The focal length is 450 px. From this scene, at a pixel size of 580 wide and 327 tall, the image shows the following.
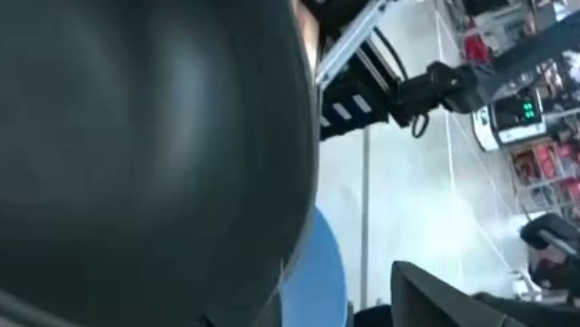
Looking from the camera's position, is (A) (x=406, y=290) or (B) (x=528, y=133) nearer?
(A) (x=406, y=290)

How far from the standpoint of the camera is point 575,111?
4929 mm

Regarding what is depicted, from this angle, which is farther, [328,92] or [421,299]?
[328,92]

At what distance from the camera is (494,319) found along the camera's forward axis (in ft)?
0.231

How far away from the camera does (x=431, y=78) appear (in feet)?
2.571

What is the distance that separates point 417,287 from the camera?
85mm

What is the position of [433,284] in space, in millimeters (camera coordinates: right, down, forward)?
(29, 24, 87)

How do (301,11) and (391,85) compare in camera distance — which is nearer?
(301,11)

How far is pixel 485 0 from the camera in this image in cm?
500.8

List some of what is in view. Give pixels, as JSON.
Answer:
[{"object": "black bowl", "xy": [58, 128]}]

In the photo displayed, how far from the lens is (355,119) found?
31.96 inches

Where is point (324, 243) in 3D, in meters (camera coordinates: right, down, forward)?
(0.031, 0.072, 0.399)

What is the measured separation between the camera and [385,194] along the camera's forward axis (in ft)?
9.227

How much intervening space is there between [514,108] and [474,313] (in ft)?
18.860

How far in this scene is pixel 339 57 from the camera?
619mm

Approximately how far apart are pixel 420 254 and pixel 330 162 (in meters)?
1.121

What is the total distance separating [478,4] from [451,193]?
2.409 metres

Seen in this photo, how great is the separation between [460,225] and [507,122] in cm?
201.3
